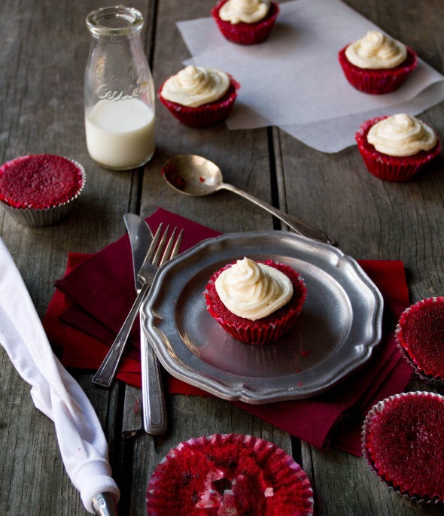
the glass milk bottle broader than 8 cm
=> no
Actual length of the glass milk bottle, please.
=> 13.7 cm
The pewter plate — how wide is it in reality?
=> 16.7 cm
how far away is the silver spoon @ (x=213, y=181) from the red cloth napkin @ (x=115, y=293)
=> 16.3 cm
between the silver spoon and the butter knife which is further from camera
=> the silver spoon
